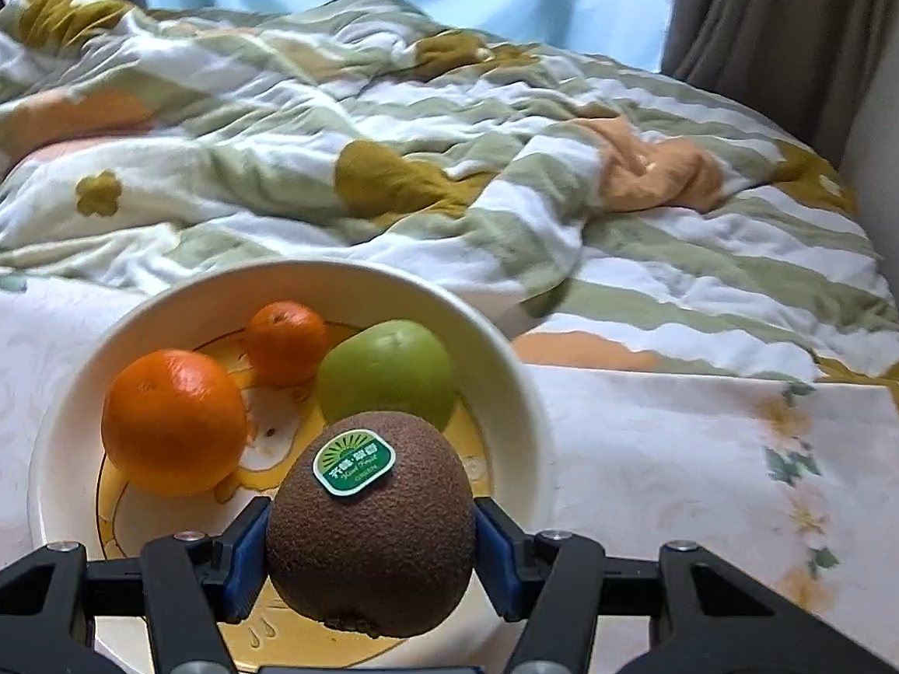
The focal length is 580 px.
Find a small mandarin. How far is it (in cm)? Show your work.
Pixel: (286, 343)
Opposite edges: (242, 351), (331, 338)
Span in the image = √((331 - 242)² + (351 - 338)²) = 90 px
True span ≈ 3.7 cm
Depth = focal length × true span / span in the image = 580 × 3.7 / 90 = 23.8 cm
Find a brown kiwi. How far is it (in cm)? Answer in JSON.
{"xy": [372, 524], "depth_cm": 11.0}
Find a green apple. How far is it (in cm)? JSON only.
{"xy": [387, 374], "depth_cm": 19.9}
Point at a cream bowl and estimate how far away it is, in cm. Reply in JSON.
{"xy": [524, 429], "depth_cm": 20.4}
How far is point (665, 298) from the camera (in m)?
0.55
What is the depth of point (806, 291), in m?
0.53
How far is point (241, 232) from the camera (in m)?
0.60
